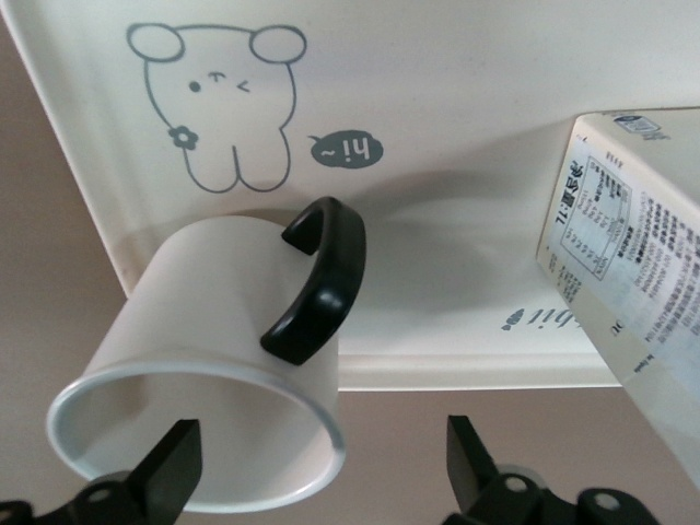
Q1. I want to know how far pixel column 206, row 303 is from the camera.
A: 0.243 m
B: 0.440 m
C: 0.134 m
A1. C: 0.134 m

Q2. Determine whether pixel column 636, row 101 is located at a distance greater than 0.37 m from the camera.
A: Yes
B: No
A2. B: No

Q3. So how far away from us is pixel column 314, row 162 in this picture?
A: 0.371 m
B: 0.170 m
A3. B: 0.170 m

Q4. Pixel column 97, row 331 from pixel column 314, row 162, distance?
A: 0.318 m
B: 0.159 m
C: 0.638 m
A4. B: 0.159 m

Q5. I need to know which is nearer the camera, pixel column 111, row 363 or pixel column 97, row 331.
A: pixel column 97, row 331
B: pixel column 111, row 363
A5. B: pixel column 111, row 363

